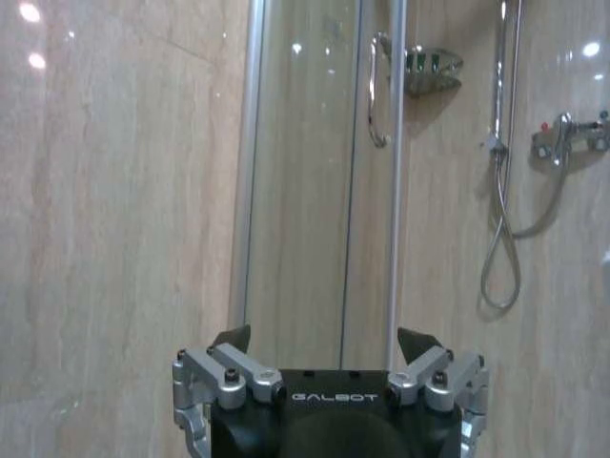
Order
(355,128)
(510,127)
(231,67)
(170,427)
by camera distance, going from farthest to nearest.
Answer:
(510,127) → (231,67) → (170,427) → (355,128)

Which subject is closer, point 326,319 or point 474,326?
point 326,319

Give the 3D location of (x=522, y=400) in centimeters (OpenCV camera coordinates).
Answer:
(73.1, 43.7, 106.6)

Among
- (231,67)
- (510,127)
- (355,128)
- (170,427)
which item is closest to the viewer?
(355,128)

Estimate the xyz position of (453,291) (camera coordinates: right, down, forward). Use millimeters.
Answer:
(581, 184, 1263)

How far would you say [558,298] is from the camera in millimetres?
1021

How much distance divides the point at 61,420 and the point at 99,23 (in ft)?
2.033

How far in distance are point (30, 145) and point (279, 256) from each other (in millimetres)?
516

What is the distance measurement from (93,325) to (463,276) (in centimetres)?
122.4

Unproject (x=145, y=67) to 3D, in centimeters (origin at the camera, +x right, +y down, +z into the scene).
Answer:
(-38.0, -28.2, 71.0)

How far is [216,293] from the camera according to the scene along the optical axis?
2.746 feet

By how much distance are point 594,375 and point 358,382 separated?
3.913 feet

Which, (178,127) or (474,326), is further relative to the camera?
(474,326)

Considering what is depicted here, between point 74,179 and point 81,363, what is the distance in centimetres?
28.6

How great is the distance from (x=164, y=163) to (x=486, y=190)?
1135 millimetres

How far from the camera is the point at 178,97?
76.1cm

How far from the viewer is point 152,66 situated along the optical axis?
721mm

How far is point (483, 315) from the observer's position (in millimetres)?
1174

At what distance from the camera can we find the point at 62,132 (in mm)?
616

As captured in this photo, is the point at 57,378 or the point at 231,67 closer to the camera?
the point at 57,378

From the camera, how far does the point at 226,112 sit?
33.17 inches

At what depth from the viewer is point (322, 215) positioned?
2.151ft

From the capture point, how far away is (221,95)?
83.3 centimetres
